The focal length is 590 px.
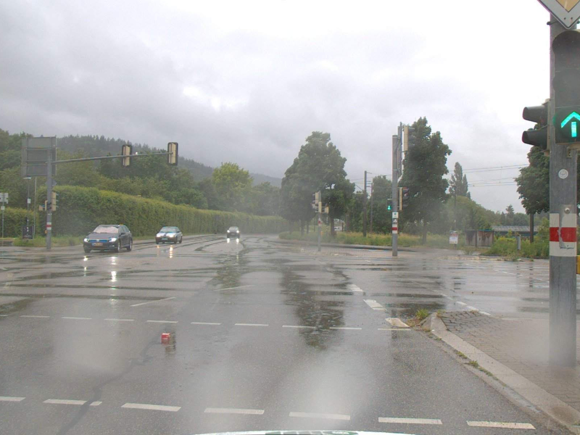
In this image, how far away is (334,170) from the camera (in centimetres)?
5143

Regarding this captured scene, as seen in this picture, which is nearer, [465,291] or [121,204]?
[465,291]

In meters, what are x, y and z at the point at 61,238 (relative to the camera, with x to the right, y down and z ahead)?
(-16.44, 1.45, 41.92)

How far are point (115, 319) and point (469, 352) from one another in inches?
210

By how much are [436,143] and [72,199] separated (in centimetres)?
2867

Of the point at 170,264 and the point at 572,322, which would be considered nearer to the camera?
the point at 572,322

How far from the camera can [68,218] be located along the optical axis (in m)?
46.6

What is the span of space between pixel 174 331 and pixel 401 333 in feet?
10.5

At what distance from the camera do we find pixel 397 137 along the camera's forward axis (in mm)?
30747

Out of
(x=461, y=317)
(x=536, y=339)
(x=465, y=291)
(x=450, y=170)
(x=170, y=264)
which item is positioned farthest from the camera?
(x=450, y=170)

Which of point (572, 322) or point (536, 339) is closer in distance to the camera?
point (536, 339)

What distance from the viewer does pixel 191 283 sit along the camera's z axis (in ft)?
48.9

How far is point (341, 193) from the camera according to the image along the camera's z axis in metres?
51.4

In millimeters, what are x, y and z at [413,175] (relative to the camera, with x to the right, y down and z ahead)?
(9359, -3066, 44608)

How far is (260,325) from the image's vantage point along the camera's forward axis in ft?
28.9

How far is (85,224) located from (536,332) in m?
44.2

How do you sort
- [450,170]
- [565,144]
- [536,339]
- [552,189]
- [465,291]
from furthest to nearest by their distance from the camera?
[450,170] → [565,144] → [552,189] → [465,291] → [536,339]

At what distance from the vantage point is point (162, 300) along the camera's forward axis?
37.8 feet

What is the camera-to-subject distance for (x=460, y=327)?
28.1 feet

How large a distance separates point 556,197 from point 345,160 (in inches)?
801

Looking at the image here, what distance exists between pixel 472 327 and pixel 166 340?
4.37m

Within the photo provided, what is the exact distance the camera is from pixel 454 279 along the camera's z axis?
17.0 m

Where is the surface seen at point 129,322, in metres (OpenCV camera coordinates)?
(-2.40, 1.50, 8.75)
